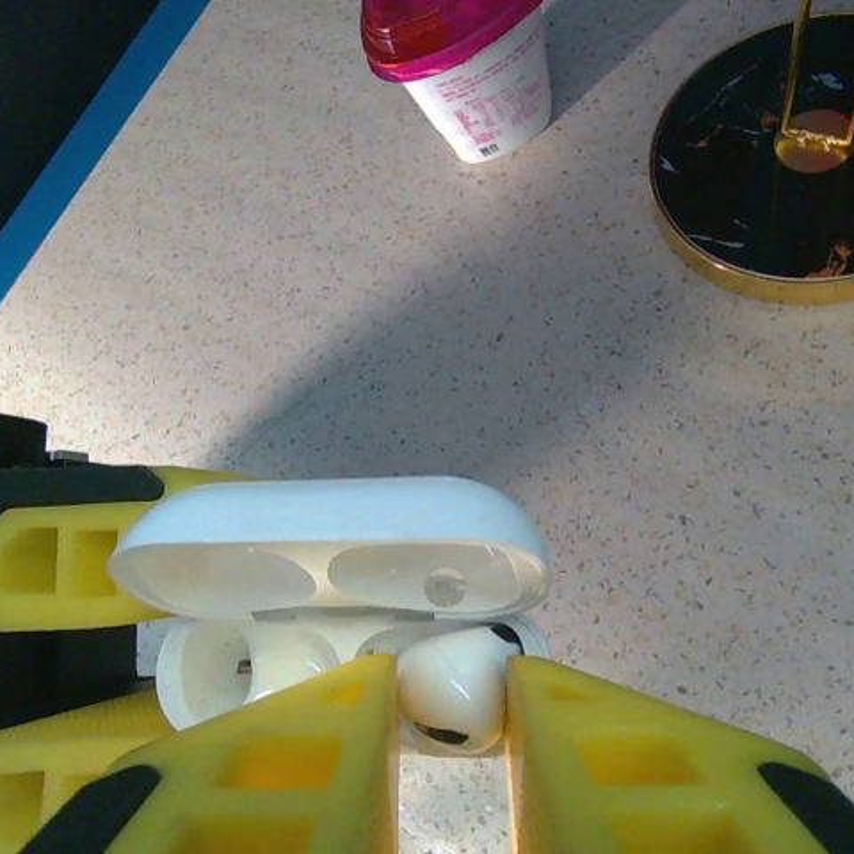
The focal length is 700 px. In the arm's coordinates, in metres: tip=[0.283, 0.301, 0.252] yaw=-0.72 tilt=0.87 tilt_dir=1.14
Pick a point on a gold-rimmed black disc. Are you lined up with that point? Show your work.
Gold-rimmed black disc: at (833, 150)
Spot straight below the gripper: (454, 692)
Error right in the image ~ 0.121 m
Error up in the image ~ 0.240 m
Image right, in the arm's axes = (cos(yaw), sin(yaw)) = (cos(-0.72), sin(-0.72)) = (0.752, -0.659)
Image up, in the arm's axes = (-sin(yaw), cos(yaw)) = (0.659, 0.752)
Move = error right * image right + error up * image up = 0.121 * (0.752, -0.659) + 0.240 * (0.659, 0.752) = (0.249, 0.101) m
Target = tip + move = (0.283, 0.301) + (0.249, 0.101) = (0.532, 0.402) m
Distance to move = sqrt(0.249**2 + 0.101**2) = 0.269 m
Lined up (within 0.02 m)? 0.269 >= 0.02, so no
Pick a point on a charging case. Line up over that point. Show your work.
Charging case: at (255, 668)
Spot straight below the gripper: (454, 692)
Error right in the image ~ -0.031 m
Error up in the image ~ 0.003 m
Image right, in the arm's axes = (cos(yaw), sin(yaw)) = (cos(-0.72), sin(-0.72)) = (0.752, -0.659)
Image up, in the arm's axes = (-sin(yaw), cos(yaw)) = (0.659, 0.752)
Move = error right * image right + error up * image up = -0.031 * (0.752, -0.659) + 0.003 * (0.659, 0.752) = (-0.021, 0.023) m
Target = tip + move = (0.283, 0.301) + (-0.021, 0.023) = (0.262, 0.324) m
Distance to move = sqrt((-0.021)**2 + 0.023**2) = 0.031 m
Lined up to begin with (within 0.02 m)? 0.031 >= 0.02, so no
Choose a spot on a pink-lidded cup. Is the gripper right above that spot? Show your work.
Pink-lidded cup: at (468, 72)
Spot straight below the gripper: (454, 692)
Error right in the image ~ -0.041 m, ignoring height (the point only appears right of the landing spot because of the viewpoint)
Error up in the image ~ 0.290 m
Image right, in the arm's axes = (cos(yaw), sin(yaw)) = (cos(-0.72), sin(-0.72)) = (0.752, -0.659)
Image up, in the arm's axes = (-sin(yaw), cos(yaw)) = (0.659, 0.752)
Move = error right * image right + error up * image up = -0.041 * (0.752, -0.659) + 0.290 * (0.659, 0.752) = (0.160, 0.245) m
Target = tip + move = (0.283, 0.301) + (0.160, 0.245) = (0.443, 0.546) m
Distance to move = sqrt(0.160**2 + 0.245**2) = 0.293 m
Lined up (within 0.02 m)? 0.293 >= 0.02, so no
